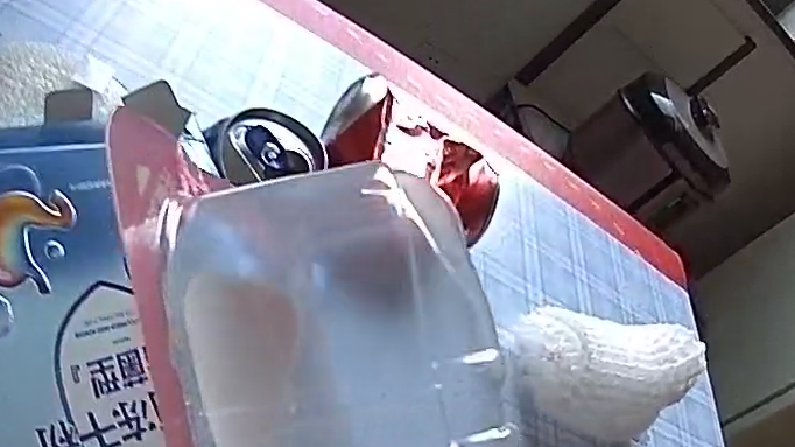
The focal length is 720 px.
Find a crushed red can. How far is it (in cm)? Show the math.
Location: (422, 145)
Endpoints: (332, 108), (496, 199)
Apparent span = √((496 - 332)² + (199 - 108)²) = 188 px
True span ≈ 9.8 cm
Depth = focal length · true span / apparent span = 720 · 9.8 / 188 = 37.5 cm
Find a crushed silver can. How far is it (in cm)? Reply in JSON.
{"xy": [271, 141], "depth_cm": 31.7}
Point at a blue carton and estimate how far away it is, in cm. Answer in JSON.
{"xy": [15, 309], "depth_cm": 18.8}
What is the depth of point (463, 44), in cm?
140.5
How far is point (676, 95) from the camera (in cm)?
121.9
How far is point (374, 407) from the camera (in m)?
0.098
